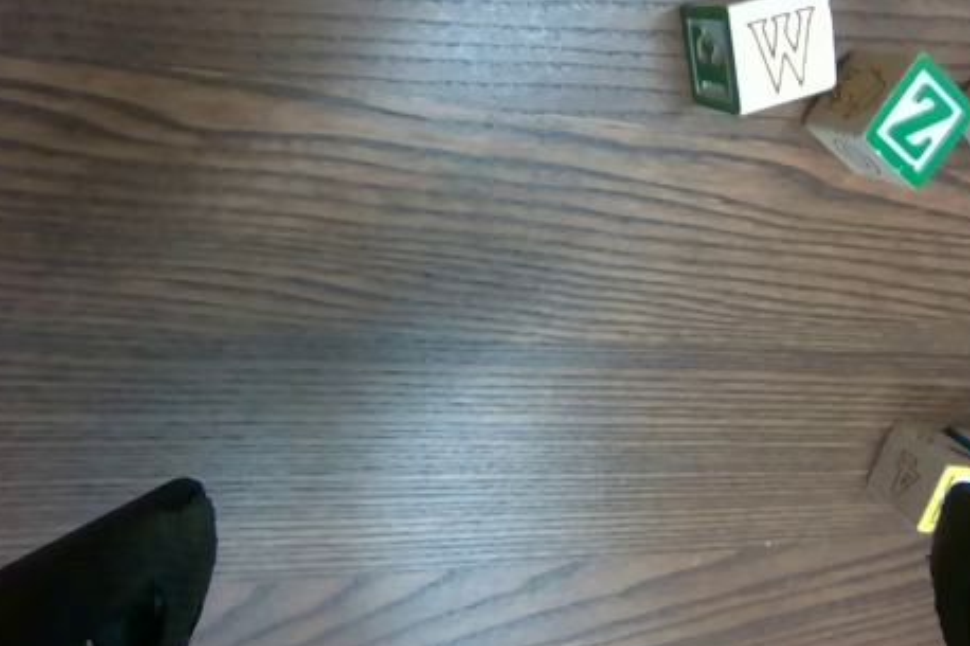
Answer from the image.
<question>Side offset from my fingertips to the green-faced block near (892,117)? In centimeters, please. Reply in plain English.</question>
<answer>The left/right gap between the gripper fingers and the green-faced block near (892,117) measures 9.7 centimetres right.</answer>
<question>How far do you have to raise or lower the gripper, in its own frame, to point straight at the green-faced block near (892,117)? In centimeters, please. Reply in plain English.</question>
<answer>Seen from the wrist camera, the green-faced block near (892,117) sits off the gripper axis vertically, at 2.6 centimetres up.</answer>
<question>From the camera, how far is the green-faced block near (892,117)? In centimeters, please. Reply in plain English.</question>
<answer>Along the camera's viewing axis, the green-faced block near (892,117) is 20.1 centimetres out.</answer>
